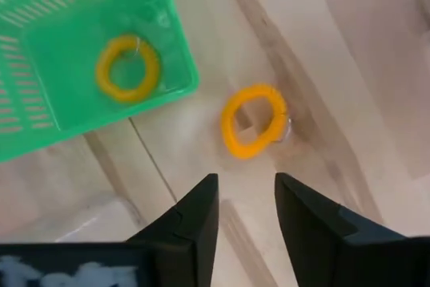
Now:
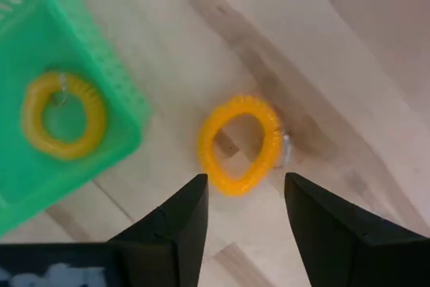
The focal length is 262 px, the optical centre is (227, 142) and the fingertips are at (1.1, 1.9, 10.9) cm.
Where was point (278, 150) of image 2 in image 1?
[281, 128]
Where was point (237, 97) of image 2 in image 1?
[259, 83]
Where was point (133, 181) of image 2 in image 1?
[164, 131]
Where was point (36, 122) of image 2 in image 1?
[105, 68]
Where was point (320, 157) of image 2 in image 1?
[311, 145]
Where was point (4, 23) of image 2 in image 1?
out of view
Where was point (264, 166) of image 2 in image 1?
[267, 140]
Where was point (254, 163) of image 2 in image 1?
[260, 137]
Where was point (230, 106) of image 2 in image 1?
[252, 88]
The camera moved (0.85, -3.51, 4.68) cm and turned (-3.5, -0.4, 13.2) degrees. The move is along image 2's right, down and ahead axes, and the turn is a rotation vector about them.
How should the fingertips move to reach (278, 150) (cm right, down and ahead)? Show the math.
Same point in image 1: (281, 128)
Lens distortion: small
Corrected for the turn = (281, 128) rotated by (3.5, 0.4, -13.2) degrees = (277, 100)
Parallax in y = 100 - 150 = -50 px
Pixels from centre = 100 - 142 = -42 px
Depth = (focal length * move down - pixels from centre * move ahead) / parallax = (262 * (-3.51) - (-42) * 4.68) / (-50) = (-919.62 - (-196.56)) / (-50) = -723.06 / (-50) = 14.5 cm
Right of the camera = (x - centre x) * depth / focal length = (278 - 227) * 14.5 / 262 = 2.8 cm
Down from the camera = (y - centre y) * depth / focal length = (150 - 142) * 14.5 / 262 = 0.4 cm
From the fingertips = (right, down, depth) - fingertips = (2.8, 0.4, 14.5) - (1.1, 1.9, 10.9) = (1.7, -1.5, 3.6) cm
Between the fingers? no
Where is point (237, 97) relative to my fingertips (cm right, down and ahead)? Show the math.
Same point in image 1: (259, 83)
Lens distortion: small
Corrected for the turn = (259, 83) rotated by (3.5, 0.4, -13.2) degrees = (245, 60)
Parallax in y = 60 - 97 = -37 px
Pixels from centre = 60 - 142 = -82 px
Depth = (focal length * move down - pixels from centre * move ahead) / parallax = (262 * (-3.51) - (-82) * 4.68) / (-37) = (-919.62 - (-383.76)) / (-37) = -535.86 / (-37) = 14.5 cm
Right of the camera = (x - centre x) * depth / focal length = (237 - 227) * 14.5 / 262 = 0.6 cm
Down from the camera = (y - centre y) * depth / focal length = (97 - 142) * 14.5 / 262 = -2.5 cm
From the fingertips = (right, down, depth) - fingertips = (0.6, -2.5, 14.5) - (1.1, 1.9, 10.9) = (-0.5, -4.4, 3.6) cm
Between the fingers? no
